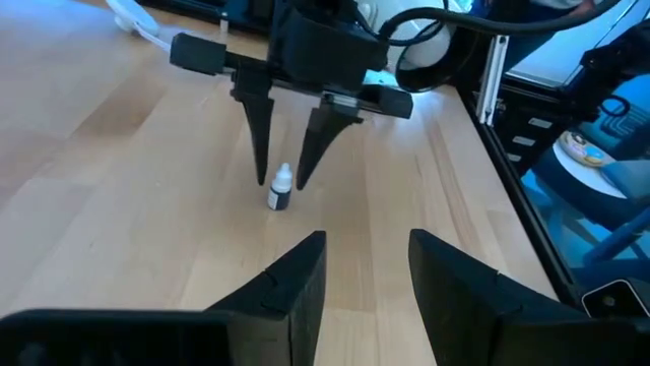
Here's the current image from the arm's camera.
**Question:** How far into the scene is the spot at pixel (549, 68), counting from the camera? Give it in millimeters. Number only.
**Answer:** 651

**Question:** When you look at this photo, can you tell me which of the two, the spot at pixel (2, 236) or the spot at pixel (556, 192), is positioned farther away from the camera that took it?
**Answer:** spot at pixel (556, 192)

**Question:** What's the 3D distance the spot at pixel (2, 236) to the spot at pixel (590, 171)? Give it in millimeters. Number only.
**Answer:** 1807

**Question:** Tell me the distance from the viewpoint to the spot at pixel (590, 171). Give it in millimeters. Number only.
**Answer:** 1409

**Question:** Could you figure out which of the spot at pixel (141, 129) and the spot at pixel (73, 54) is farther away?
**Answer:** spot at pixel (73, 54)

